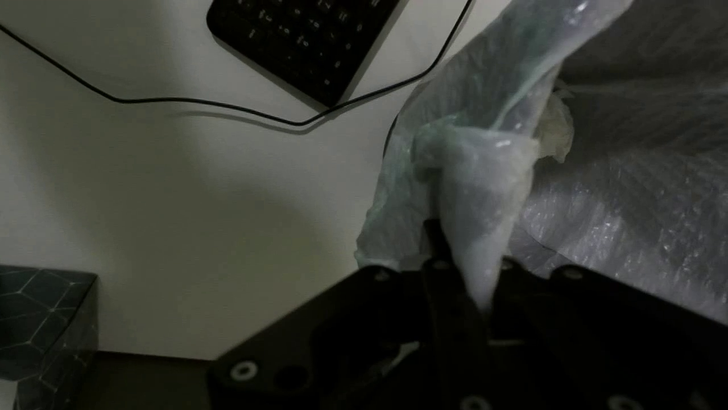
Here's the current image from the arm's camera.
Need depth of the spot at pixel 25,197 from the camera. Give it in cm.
roughly 42.9 centimeters

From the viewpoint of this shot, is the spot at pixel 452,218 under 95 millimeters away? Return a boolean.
false

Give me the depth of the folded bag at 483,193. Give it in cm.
roughly 11.9 centimeters

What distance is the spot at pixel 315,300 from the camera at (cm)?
roughly 10.9 centimeters

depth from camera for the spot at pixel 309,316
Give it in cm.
roughly 10.2 centimeters

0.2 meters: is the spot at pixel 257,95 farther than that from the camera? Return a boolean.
true

